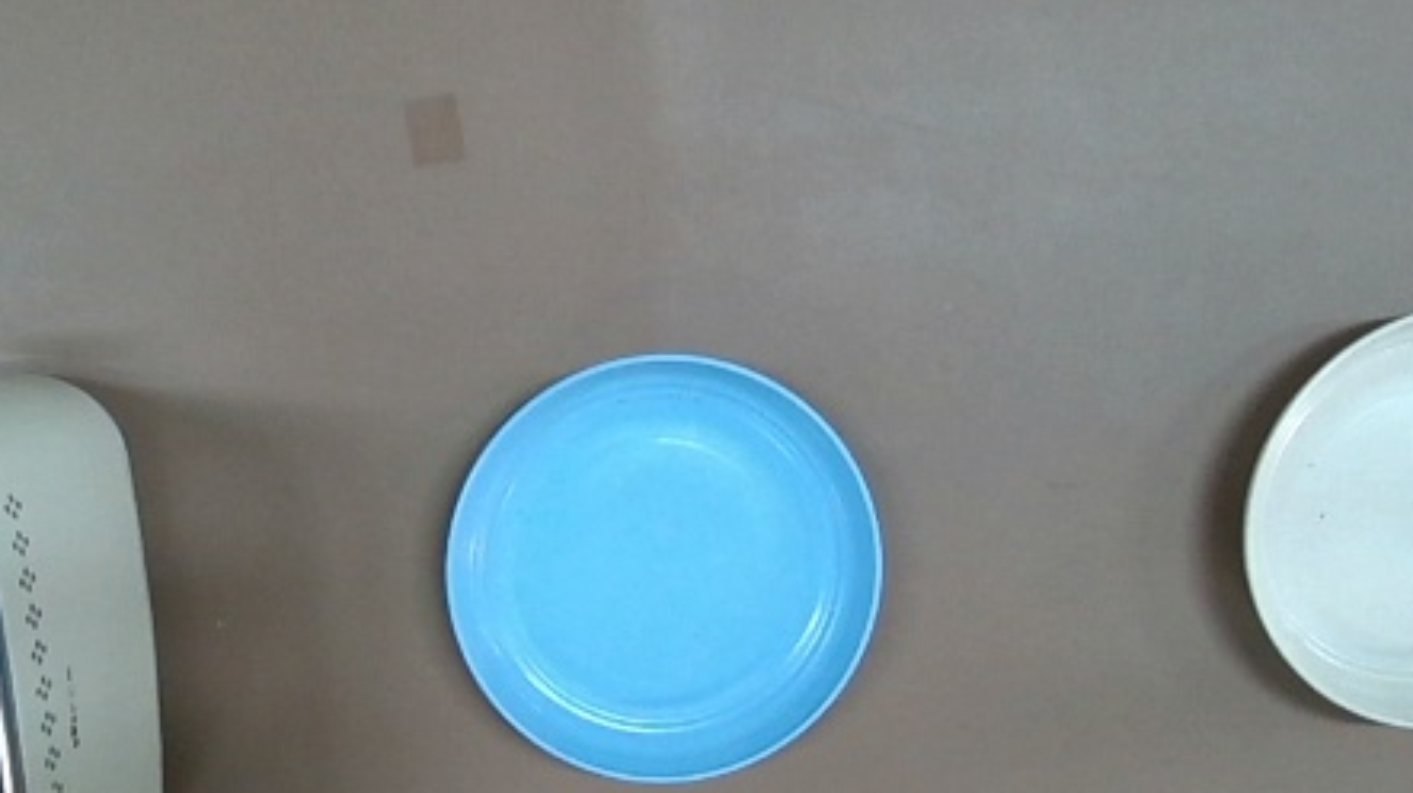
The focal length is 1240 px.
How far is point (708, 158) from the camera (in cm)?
56.3
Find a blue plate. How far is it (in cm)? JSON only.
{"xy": [666, 548], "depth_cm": 57.9}
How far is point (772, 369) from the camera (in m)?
0.58
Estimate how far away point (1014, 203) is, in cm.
56.8
